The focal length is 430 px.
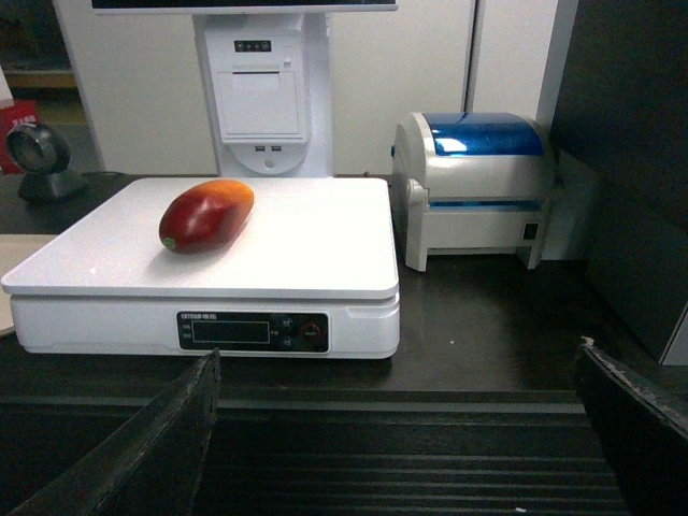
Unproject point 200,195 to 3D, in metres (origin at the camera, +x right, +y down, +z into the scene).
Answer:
(-0.139, -0.067, 0.398)

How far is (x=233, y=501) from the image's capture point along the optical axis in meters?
0.45

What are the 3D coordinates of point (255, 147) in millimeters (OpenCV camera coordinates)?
(-142, -179, 643)

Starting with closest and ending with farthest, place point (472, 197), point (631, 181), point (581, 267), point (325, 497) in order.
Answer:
1. point (631, 181)
2. point (325, 497)
3. point (472, 197)
4. point (581, 267)

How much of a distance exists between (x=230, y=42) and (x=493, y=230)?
41.1 cm

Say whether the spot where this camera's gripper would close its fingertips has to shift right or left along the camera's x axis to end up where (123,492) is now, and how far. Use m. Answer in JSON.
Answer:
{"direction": "left", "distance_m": 0.043}

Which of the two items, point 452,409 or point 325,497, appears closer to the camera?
point 452,409

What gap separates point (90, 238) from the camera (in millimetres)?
445

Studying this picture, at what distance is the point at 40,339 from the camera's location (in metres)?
0.39

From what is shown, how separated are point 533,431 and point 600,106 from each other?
0.31 metres

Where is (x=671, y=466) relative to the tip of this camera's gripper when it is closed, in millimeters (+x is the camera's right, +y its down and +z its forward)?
(44, 10, -29)

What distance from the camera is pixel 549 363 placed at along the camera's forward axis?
40.9 centimetres

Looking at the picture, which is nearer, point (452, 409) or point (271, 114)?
point (452, 409)

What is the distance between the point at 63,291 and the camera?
0.37 metres

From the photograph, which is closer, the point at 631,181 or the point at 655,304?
the point at 631,181

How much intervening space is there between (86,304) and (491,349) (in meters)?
0.37

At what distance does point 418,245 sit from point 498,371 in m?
0.19

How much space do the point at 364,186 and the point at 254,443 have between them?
1.105 feet

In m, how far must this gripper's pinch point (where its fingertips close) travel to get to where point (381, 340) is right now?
0.28

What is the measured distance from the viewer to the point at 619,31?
1.198 feet

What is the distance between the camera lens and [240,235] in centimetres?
44.8

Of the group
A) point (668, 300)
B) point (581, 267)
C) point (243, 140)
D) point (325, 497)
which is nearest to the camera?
point (668, 300)

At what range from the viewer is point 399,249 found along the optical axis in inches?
23.33

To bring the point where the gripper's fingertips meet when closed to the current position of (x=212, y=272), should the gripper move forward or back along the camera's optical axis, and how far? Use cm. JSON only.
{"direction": "forward", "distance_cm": 28.4}

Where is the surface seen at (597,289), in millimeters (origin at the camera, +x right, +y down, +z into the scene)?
(291, 26, 511)

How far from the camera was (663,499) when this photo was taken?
2.92 inches

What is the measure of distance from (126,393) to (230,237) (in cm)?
16.8
